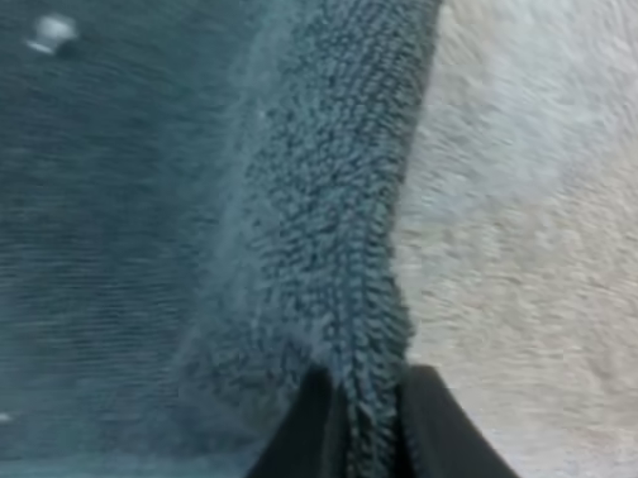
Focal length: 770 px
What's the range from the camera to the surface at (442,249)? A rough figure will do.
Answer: 0.20 meters
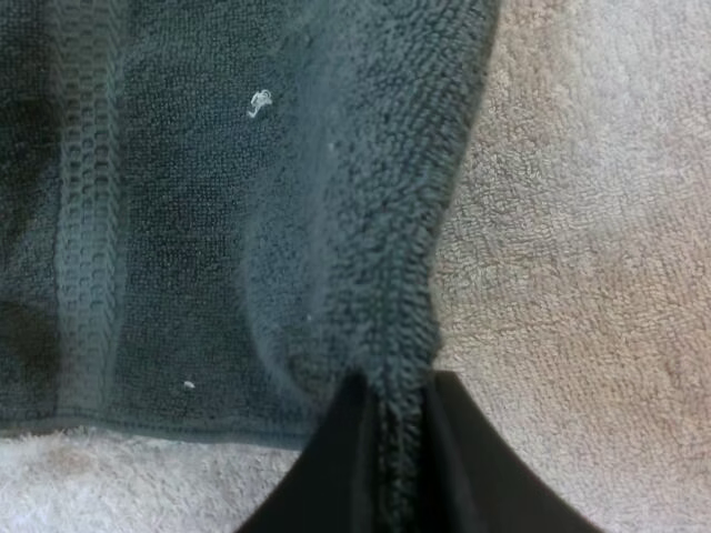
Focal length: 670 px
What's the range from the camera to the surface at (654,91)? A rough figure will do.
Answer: 0.22 meters
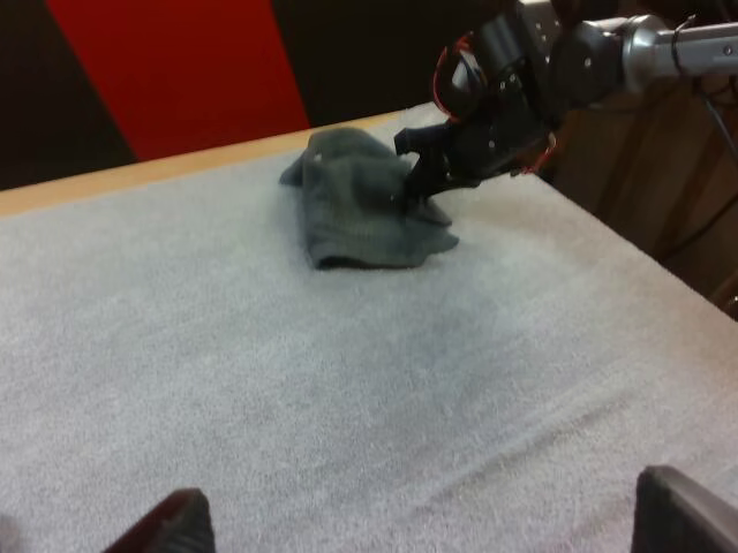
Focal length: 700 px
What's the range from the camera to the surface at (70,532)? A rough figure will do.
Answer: 0.39 meters
